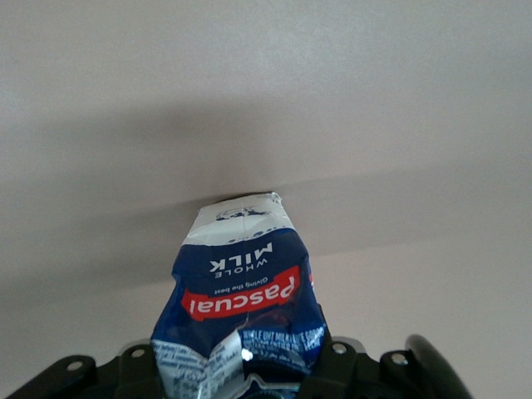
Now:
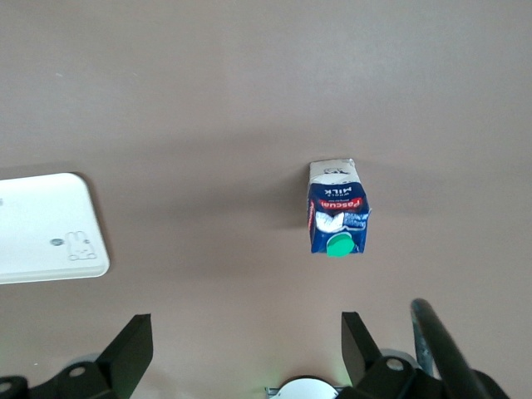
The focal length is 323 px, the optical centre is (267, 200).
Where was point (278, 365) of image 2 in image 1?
out of view
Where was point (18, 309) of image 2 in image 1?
out of view
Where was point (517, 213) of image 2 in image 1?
out of view
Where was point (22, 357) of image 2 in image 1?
out of view
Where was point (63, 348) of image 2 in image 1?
out of view
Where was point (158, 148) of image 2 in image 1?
out of view
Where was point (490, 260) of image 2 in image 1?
[496, 340]
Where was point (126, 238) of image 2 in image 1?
out of view
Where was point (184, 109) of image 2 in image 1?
out of view
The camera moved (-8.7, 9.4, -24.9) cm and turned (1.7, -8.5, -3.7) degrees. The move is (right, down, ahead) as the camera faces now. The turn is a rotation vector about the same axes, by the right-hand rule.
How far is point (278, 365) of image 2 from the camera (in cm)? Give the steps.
Same point in image 1: out of view, so can't triangulate
Depth by eye ≈ 71.3 cm
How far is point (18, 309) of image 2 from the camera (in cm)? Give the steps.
Same point in image 1: out of view, so can't triangulate
Depth by eye ≈ 71.9 cm
